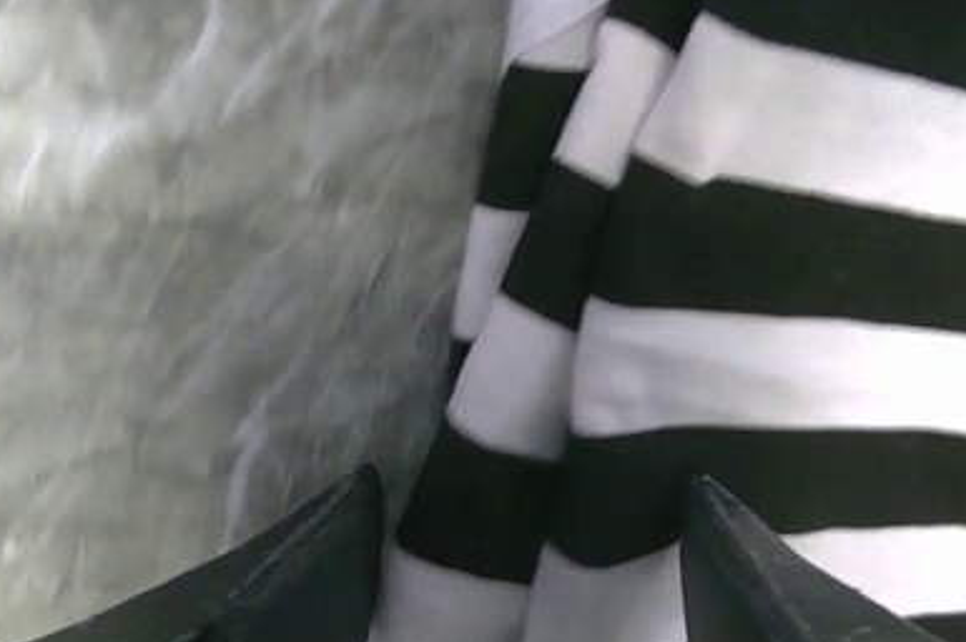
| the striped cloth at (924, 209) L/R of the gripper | right |
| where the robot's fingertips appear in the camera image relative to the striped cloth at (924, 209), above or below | below |
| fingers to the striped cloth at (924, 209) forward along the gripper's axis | 3 cm |
